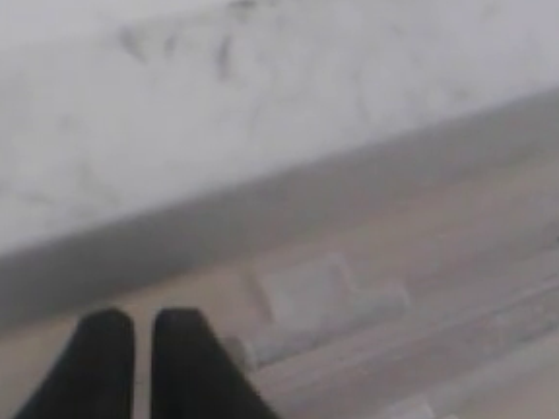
I want to know how far the surface at 470,86 is from the camera.
1. 8.1 centimeters 2. 4.7 centimeters
Answer: 1. 8.1 centimeters
Could you estimate how far the surface at 49,307 is from the camera?
1. 4.5 centimeters 2. 7.1 centimeters
Answer: 2. 7.1 centimeters
What's the length of the vector from the surface at 532,74 to the surface at 49,150?
1. 4.3 centimeters 2. 1.3 centimeters 3. 1.9 centimeters 4. 2.9 centimeters
Answer: 1. 4.3 centimeters
Find the distance between the surface at 49,150 and the camera.
1. 12.9 centimeters 2. 6.5 centimeters
Answer: 2. 6.5 centimeters
Give me the range from the camera to the surface at 294,123.
1. 64.0 centimeters 2. 7.4 centimeters 3. 31.1 centimeters 4. 15.1 centimeters
Answer: 2. 7.4 centimeters
camera to the surface at 86,20 distance pls
1. 12.9 centimeters 2. 7.5 centimeters
Answer: 2. 7.5 centimeters
3 centimeters — is the surface at 39,173 closer than that to the camera?
1. No 2. Yes
Answer: 1. No
How much distance separates the camera from the surface at 532,74?
1. 4.1 centimeters 2. 17.5 centimeters 3. 8.5 centimeters
Answer: 3. 8.5 centimeters
